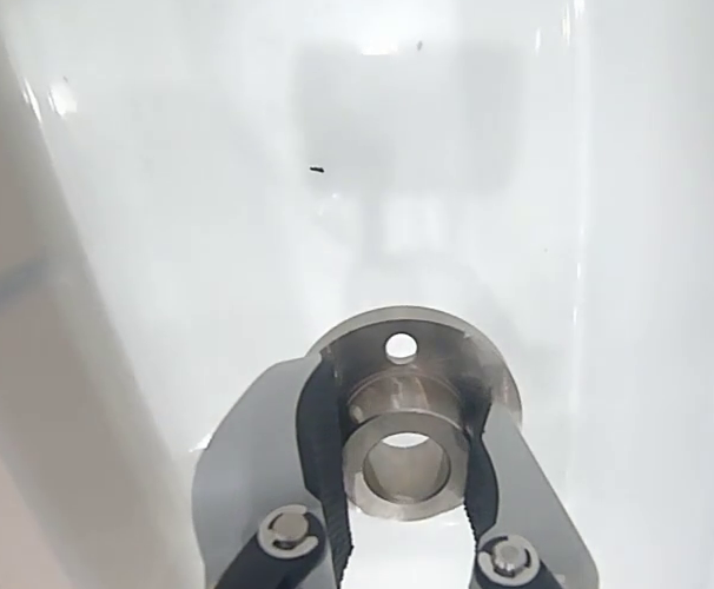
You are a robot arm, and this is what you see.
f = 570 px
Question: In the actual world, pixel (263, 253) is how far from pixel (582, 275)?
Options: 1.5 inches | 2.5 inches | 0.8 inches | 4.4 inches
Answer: 4.4 inches

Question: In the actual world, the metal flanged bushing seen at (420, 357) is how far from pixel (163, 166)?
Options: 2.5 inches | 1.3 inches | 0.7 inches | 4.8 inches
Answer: 4.8 inches

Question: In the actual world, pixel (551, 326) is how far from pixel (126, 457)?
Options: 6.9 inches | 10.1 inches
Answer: 6.9 inches

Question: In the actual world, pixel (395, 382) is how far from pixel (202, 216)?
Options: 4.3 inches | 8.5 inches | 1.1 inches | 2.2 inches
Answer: 4.3 inches

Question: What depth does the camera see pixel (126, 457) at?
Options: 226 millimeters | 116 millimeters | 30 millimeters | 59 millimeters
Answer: 226 millimeters

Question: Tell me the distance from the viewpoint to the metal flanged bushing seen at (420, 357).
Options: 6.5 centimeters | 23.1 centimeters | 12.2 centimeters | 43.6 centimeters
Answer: 12.2 centimeters

